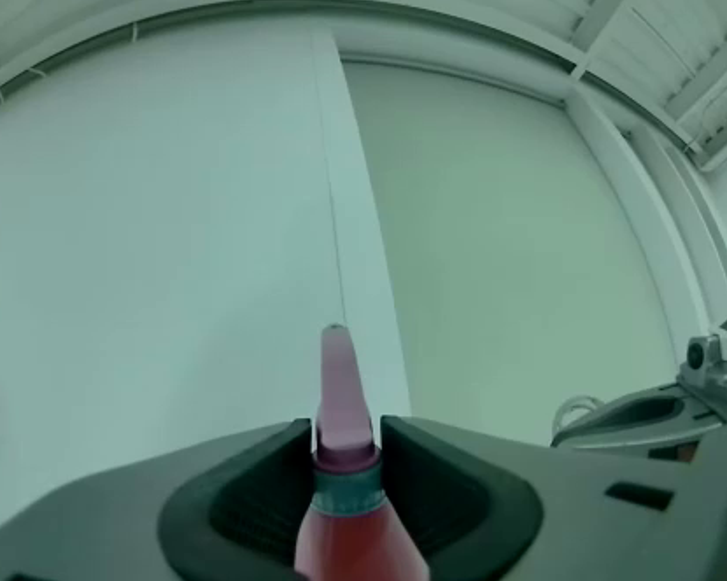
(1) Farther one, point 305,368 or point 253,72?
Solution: Point 253,72
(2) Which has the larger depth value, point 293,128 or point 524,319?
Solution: Point 524,319
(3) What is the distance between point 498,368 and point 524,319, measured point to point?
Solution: 18.2 cm
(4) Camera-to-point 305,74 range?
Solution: 70.9 cm
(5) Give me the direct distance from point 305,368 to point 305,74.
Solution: 89.7 cm
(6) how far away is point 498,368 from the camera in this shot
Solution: 65.0 cm
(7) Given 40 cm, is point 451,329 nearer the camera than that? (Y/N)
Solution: N
